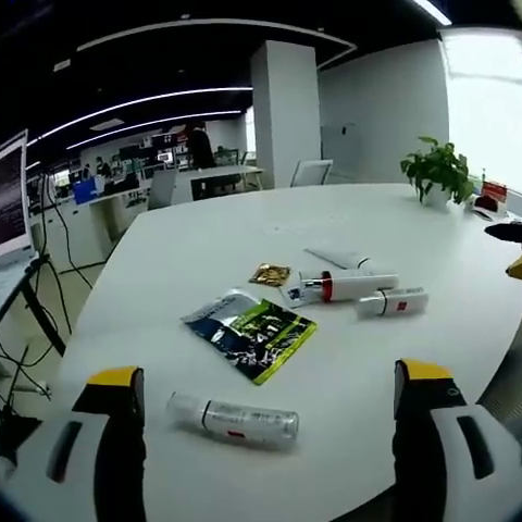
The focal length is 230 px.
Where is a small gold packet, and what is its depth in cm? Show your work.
Pixel: (271, 274)
Opposite edges: (255, 272), (288, 278)
Apparent size = √((288 − 255)² + (278 − 272)²) = 34 px
Real size ≈ 6.4 cm
Depth = focal length × real size ÷ apparent size = 230 × 6.4 ÷ 34 = 43.3 cm
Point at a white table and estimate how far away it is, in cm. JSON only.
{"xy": [243, 234], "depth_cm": 62.2}
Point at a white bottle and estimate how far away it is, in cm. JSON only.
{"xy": [390, 302], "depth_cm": 29.4}
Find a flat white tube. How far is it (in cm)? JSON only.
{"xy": [337, 258], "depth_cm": 46.7}
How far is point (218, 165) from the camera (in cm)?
360.8
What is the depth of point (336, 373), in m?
0.231
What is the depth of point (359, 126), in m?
2.768
